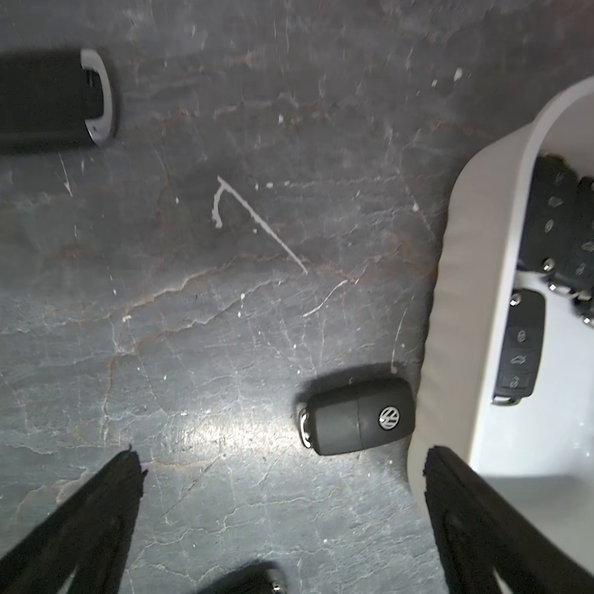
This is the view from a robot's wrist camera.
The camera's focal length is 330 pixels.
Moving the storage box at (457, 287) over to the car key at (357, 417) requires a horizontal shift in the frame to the left.
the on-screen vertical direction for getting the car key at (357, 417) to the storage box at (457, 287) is up
